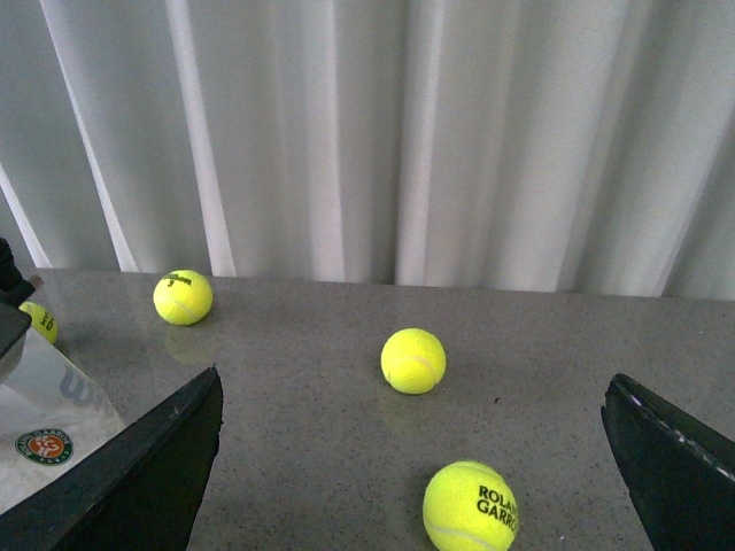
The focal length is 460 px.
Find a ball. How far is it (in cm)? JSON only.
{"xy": [471, 510], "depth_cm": 30.4}
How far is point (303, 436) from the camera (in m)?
0.434
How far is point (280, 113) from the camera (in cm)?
59.4
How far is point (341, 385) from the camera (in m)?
0.496
